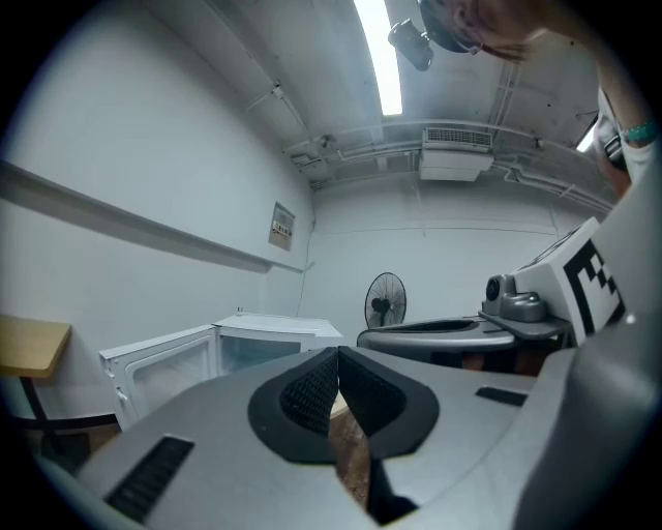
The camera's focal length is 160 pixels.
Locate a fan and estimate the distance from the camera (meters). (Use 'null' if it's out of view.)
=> x=385, y=301, 1.8m
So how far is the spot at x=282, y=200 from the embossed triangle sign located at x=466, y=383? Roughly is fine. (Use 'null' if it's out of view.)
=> null
